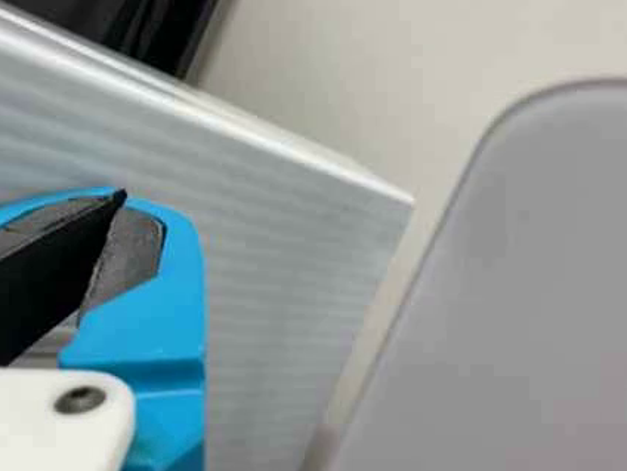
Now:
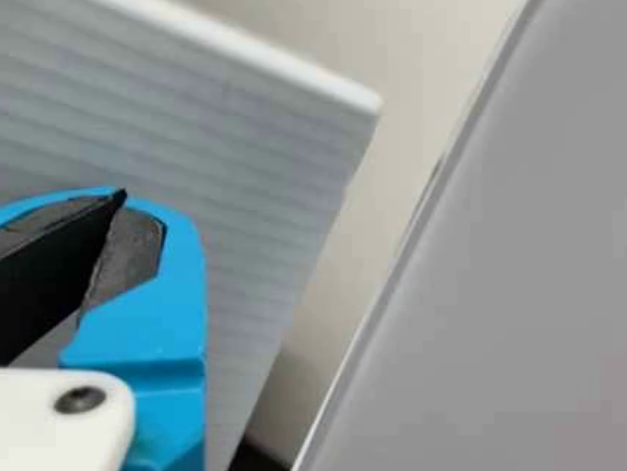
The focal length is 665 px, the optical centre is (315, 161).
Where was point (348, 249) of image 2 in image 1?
[378, 320]
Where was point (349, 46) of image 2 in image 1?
[381, 143]
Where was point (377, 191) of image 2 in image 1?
[404, 269]
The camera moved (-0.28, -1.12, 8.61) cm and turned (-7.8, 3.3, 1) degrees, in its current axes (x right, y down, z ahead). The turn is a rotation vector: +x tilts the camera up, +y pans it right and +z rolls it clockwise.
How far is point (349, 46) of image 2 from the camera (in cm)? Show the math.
Match in image 1: (381, 143)
Lens distortion: small
Corrected for the turn = (381, 143) rotated by (7.8, -3.3, -1) degrees = (342, 51)
Disparity in x = 342 − 349 = -7 px, too small to triangulate
Estimated depth ≈ 53.8 cm
